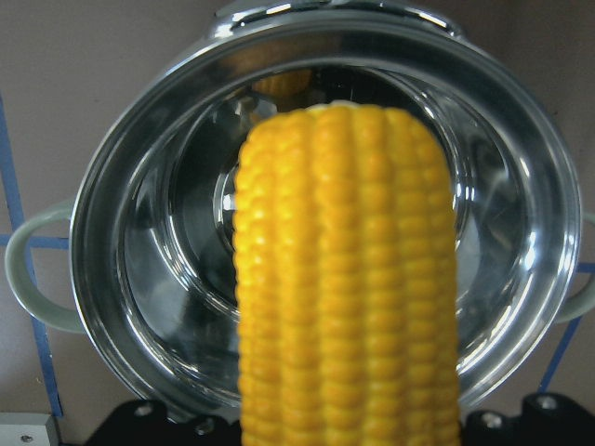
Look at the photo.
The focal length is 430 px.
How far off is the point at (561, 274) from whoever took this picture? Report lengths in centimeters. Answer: Roughly 21.2 centimeters from the viewpoint.
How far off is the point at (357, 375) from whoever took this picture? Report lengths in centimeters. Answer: Roughly 9.1 centimeters from the viewpoint.
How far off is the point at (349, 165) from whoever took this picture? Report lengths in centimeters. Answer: Roughly 9.3 centimeters from the viewpoint.
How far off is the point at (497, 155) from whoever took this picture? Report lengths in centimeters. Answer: Roughly 21.3 centimeters from the viewpoint.
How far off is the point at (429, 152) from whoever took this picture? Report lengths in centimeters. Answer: Roughly 10.0 centimeters from the viewpoint.
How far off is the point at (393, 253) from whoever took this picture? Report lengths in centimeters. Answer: Roughly 9.2 centimeters from the viewpoint.
